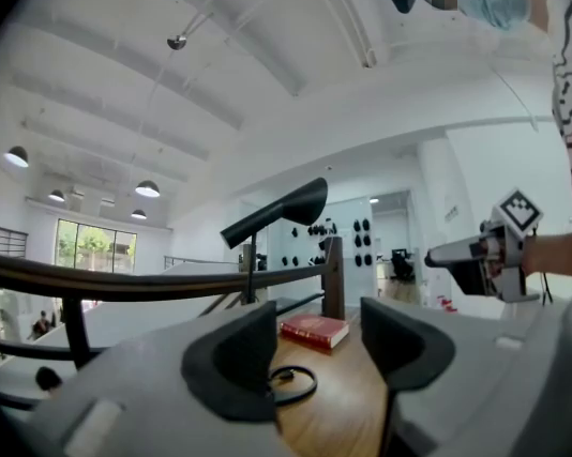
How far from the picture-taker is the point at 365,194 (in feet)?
11.48

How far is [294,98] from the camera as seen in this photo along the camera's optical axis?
8.111 ft

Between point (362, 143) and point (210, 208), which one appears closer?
point (362, 143)

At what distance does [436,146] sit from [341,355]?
261.8 cm

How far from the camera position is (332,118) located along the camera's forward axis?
1.82m

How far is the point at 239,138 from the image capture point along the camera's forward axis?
3.40 m

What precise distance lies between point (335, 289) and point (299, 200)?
1.37 metres

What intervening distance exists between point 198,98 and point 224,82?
671mm

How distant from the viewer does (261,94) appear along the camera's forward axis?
2536 mm

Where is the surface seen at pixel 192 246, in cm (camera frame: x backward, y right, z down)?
(-456.9, -276.7, 54.6)

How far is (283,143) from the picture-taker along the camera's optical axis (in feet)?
7.70

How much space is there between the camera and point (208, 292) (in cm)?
60.9

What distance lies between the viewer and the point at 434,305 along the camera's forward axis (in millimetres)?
1586

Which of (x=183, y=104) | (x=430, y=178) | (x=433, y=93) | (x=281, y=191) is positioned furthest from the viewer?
(x=281, y=191)

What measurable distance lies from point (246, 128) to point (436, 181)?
3.91 metres

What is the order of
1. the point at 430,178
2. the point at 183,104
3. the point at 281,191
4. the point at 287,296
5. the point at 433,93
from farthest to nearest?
the point at 281,191 → the point at 287,296 → the point at 183,104 → the point at 430,178 → the point at 433,93

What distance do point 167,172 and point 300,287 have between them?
547.8cm

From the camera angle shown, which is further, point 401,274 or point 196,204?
point 401,274

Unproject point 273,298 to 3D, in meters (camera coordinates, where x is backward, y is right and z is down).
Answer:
(-4.259, -0.368, 1.888)

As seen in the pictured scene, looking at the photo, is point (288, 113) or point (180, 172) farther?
point (180, 172)

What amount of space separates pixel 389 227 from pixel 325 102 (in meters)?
5.01

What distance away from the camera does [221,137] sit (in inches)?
146.43

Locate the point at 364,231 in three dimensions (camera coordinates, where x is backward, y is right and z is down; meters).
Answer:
(-3.557, 1.871, 0.091)
